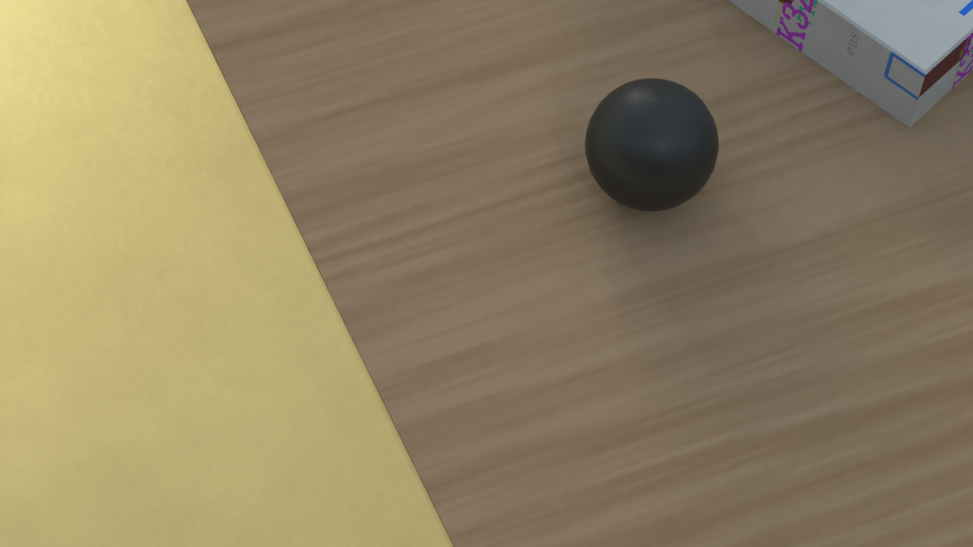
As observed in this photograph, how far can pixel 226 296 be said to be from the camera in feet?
2.537

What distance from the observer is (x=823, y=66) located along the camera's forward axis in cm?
83.5

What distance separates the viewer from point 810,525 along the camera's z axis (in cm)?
73.9

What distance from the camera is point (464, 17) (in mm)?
840

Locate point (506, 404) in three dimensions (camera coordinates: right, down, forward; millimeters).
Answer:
(6, 37, 756)

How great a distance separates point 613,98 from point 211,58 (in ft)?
0.433

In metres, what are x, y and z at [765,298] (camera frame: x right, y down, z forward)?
(0.083, 0.007, 0.783)

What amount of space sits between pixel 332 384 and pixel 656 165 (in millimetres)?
114

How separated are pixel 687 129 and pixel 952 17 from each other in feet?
0.337

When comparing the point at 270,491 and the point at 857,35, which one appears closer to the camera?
the point at 270,491

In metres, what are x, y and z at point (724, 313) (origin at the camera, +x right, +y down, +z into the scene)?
(0.070, 0.012, 0.779)

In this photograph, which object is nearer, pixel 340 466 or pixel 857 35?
pixel 340 466

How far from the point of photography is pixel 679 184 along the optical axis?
2.543 feet

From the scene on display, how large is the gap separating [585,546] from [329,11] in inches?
8.13

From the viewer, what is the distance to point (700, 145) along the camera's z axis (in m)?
0.774

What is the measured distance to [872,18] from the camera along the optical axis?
0.813 metres

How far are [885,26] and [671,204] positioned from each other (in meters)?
0.092

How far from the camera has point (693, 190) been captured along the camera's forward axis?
30.75 inches

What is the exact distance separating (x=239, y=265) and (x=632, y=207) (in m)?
0.118

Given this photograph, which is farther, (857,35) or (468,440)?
(857,35)

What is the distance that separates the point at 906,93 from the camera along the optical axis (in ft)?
2.671
